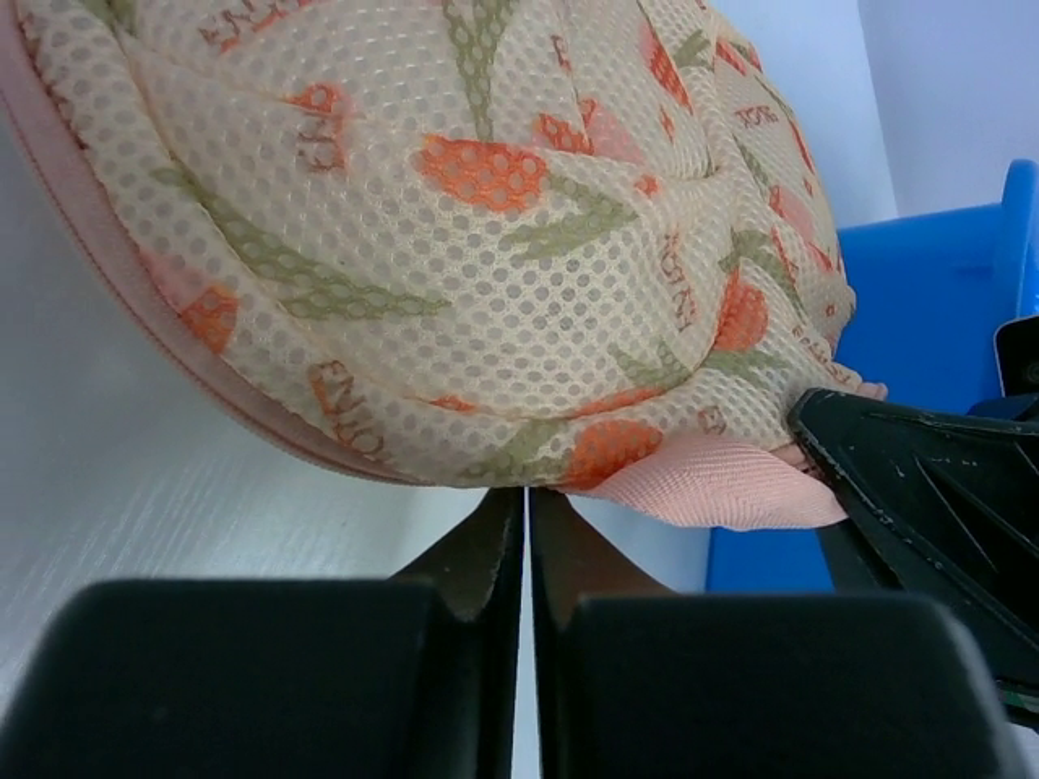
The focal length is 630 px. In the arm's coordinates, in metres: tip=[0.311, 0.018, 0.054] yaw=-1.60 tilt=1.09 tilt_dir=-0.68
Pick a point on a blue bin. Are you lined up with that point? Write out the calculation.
Blue bin: pixel (939, 279)
Where the gripper would land if lowered vertically: (527, 471)
Error right in the image ~ 0.221 m
Error up in the image ~ 0.055 m
Image right, in the arm's axes = (cos(yaw), sin(yaw)) = (cos(-1.60), sin(-1.60)) = (-0.029, -1.000)
Image up, in the arm's axes = (-sin(yaw), cos(yaw)) = (1.000, -0.029)
Move = error right * image right + error up * image up = 0.221 * (-0.029, -1.000) + 0.055 * (1.000, -0.029) = (0.049, -0.223) m
New position = tip + move = (0.311, 0.018) + (0.049, -0.223) = (0.360, -0.205) m
Length of the move = sqrt(0.049**2 + (-0.223)**2) = 0.228 m
Lined up (within 0.02 m)? 0.228 >= 0.02, so no
